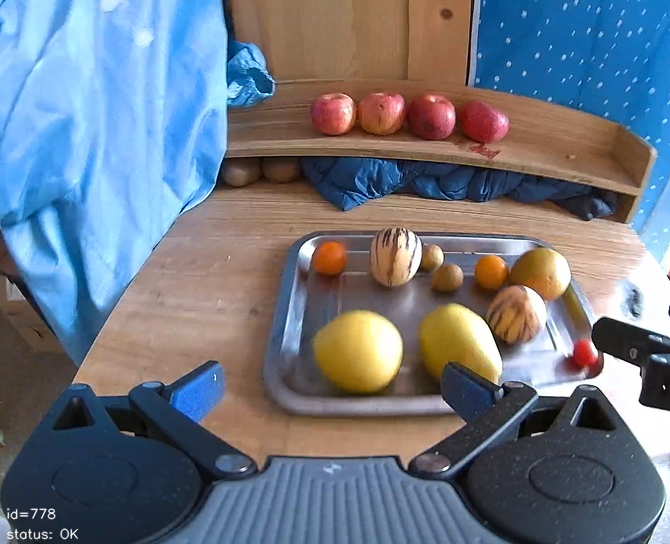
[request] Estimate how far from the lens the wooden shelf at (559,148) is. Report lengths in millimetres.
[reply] 427 mm
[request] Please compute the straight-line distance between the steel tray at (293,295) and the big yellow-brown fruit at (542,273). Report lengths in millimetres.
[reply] 230 mm
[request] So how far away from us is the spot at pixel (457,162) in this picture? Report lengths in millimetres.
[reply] 401 mm
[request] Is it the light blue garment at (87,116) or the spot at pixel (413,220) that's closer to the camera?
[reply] the light blue garment at (87,116)
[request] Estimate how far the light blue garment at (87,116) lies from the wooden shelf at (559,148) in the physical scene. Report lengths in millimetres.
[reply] 627 mm
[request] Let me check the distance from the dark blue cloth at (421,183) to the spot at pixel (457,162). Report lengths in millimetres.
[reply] 57 mm
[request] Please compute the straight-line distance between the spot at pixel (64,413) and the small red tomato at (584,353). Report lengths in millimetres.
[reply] 339 mm
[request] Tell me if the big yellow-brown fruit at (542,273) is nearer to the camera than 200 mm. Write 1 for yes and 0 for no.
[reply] 0
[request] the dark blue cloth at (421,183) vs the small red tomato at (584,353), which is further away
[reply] the dark blue cloth
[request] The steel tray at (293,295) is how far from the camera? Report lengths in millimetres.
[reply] 307 mm
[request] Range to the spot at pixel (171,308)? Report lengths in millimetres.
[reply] 310 mm
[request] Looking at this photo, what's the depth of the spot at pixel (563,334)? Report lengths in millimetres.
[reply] 267 mm
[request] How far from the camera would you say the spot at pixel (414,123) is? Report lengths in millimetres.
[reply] 415 mm
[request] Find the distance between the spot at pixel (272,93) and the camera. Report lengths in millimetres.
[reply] 437 mm
